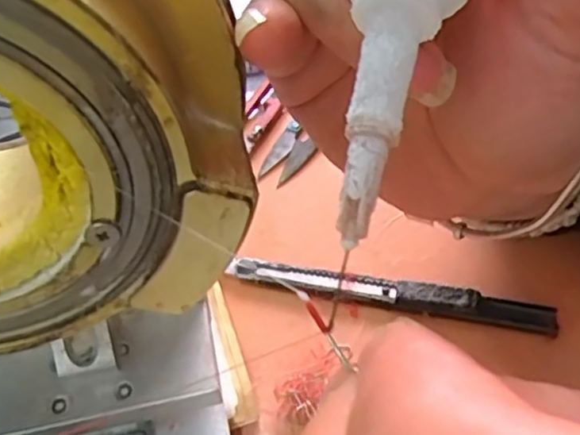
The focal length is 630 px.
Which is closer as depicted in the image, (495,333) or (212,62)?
(212,62)

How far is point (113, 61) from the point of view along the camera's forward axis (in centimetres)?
9.5

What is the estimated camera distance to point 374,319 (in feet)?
0.832

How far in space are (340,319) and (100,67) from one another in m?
0.179

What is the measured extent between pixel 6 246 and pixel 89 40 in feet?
0.171

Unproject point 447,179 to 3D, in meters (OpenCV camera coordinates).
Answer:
(0.045, -0.011, 0.180)

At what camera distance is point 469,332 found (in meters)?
0.248

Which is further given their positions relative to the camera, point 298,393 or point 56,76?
point 298,393

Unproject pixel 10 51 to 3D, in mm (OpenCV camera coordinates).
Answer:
(-41, -24, 91)

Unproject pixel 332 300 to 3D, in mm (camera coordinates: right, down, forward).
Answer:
(17, 34, 257)

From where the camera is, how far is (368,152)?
91mm

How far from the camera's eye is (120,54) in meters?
0.095

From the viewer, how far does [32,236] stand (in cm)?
12.3

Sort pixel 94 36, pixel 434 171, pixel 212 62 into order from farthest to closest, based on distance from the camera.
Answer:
pixel 434 171 > pixel 212 62 > pixel 94 36

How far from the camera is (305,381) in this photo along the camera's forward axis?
0.222 m

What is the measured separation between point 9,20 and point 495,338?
211 millimetres

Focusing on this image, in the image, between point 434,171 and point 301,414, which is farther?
point 301,414

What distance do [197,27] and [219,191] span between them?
0.030m

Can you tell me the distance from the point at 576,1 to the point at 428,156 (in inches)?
2.29

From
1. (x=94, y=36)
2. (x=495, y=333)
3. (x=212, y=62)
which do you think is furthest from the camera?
(x=495, y=333)

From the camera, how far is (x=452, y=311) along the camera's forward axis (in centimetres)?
24.6

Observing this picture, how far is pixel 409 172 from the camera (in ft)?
0.597

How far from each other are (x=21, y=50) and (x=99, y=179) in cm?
2.8
